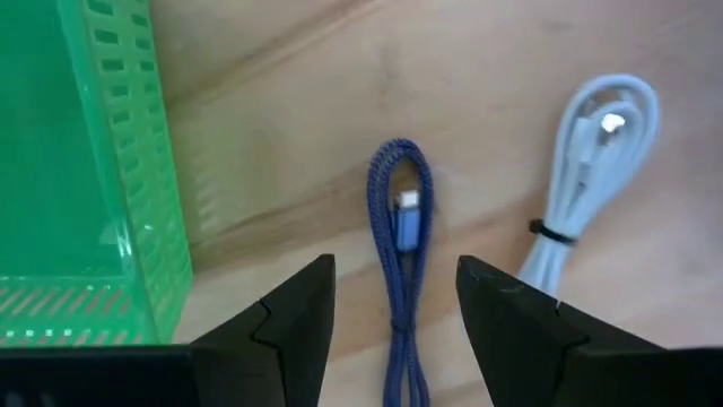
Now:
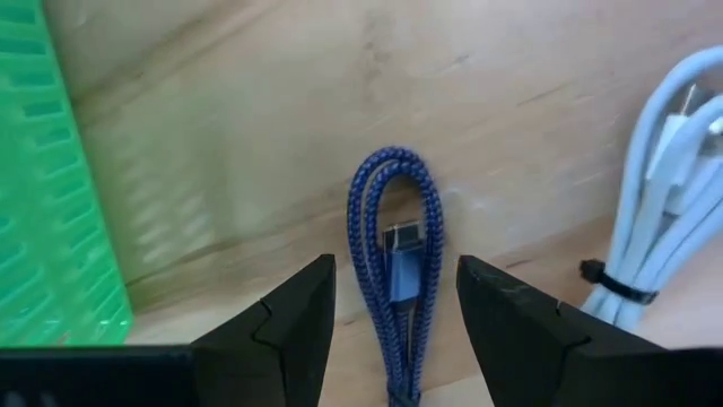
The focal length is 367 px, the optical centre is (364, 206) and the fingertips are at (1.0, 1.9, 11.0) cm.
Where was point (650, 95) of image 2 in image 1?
[568, 104]
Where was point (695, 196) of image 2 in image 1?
[597, 171]
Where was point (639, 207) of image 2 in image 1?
[564, 179]
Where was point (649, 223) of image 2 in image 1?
[569, 190]
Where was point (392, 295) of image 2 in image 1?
[398, 245]
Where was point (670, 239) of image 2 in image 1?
[584, 200]
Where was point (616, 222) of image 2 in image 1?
[549, 189]
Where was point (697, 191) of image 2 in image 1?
[598, 168]
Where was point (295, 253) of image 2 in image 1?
[322, 220]
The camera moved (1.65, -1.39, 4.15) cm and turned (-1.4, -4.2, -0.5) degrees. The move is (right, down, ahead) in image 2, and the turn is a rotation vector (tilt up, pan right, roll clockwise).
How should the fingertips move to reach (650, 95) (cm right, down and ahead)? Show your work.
Same point in image 1: (568, 104)
Lens distortion: small
With the camera's turn undone = (568, 104) rotated by (1.4, 4.2, 0.5) degrees = (607, 91)
Shift in x = 607 - 650 = -43 px
Pixels from centre = 607 - 364 = 243 px
Depth = (focal length * move right - pixels from centre * move ahead) / shift = (367 * 1.65 - 243 * 4.15) / (-43) = (605.55 - 1008.45) / (-43) = -402.9 / (-43) = 9.4 cm
Right of the camera = (x - centre x) * depth / focal length = (650 - 364) * 9.4 / 367 = 7.3 cm
Down from the camera = (y - centre y) * depth / focal length = (95 - 206) * 9.4 / 367 = -2.8 cm
From the fingertips = (right, down, depth) - fingertips = (7.3, -2.8, 9.4) - (1.0, 1.9, 11.0) = (6.3, -4.7, -1.6) cm
If I closed now, would that point be between the fingertips? no
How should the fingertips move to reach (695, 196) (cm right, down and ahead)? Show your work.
Same point in image 1: (597, 171)
Lens distortion: small
With the camera's turn undone = (597, 171) rotated by (1.4, 4.2, 0.5) degrees = (638, 162)
Shift in x = 638 - 695 = -57 px
Pixels from centre = 638 - 364 = 274 px
Depth = (focal length * move right - pixels from centre * move ahead) / shift = (367 * 1.65 - 274 * 4.15) / (-57) = (605.55 - 1137.1) / (-57) = -531.55 / (-57) = 9.3 cm
Right of the camera: about 8.5 cm
Down from the camera: about -0.3 cm
From the fingertips = (right, down, depth) - fingertips = (8.5, -0.3, 9.3) - (1.0, 1.9, 11.0) = (7.5, -2.2, -1.7) cm
If I closed now, would that point be between the fingertips? no
